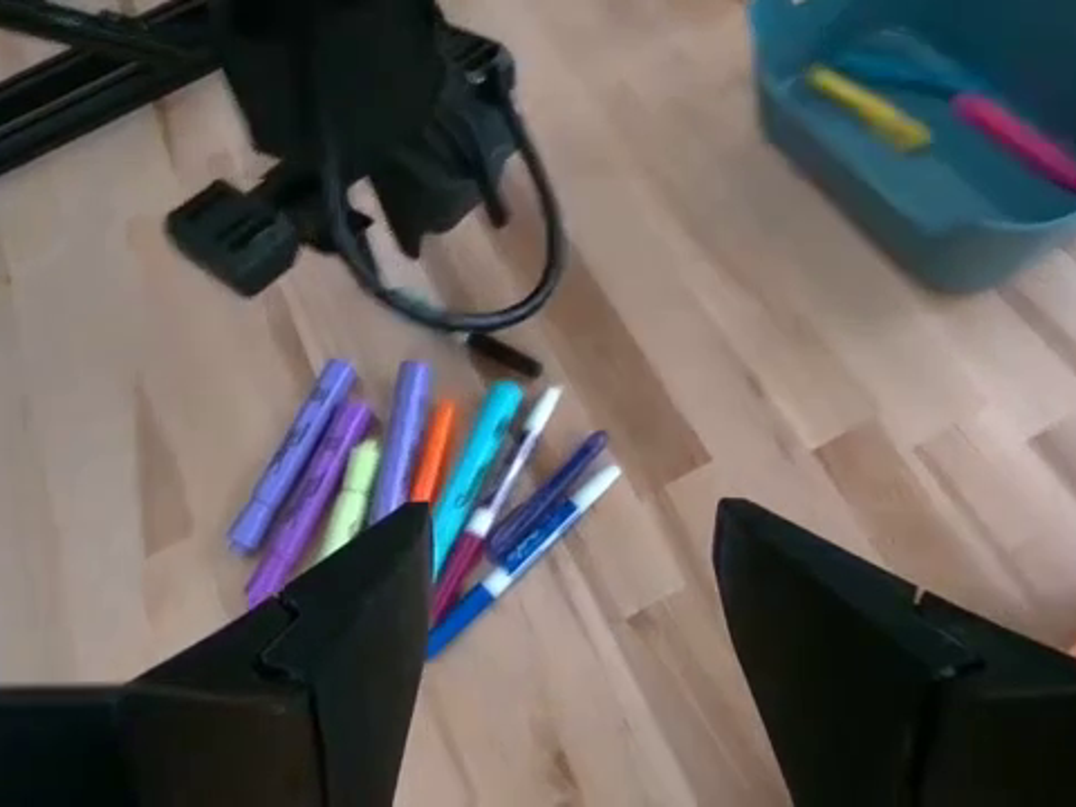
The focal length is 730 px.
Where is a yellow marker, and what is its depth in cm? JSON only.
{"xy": [891, 122], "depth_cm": 42.7}
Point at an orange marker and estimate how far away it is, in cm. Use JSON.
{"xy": [438, 438], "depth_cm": 39.7}
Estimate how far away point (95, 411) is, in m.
0.46
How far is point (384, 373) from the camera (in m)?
0.43
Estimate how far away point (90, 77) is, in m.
0.57
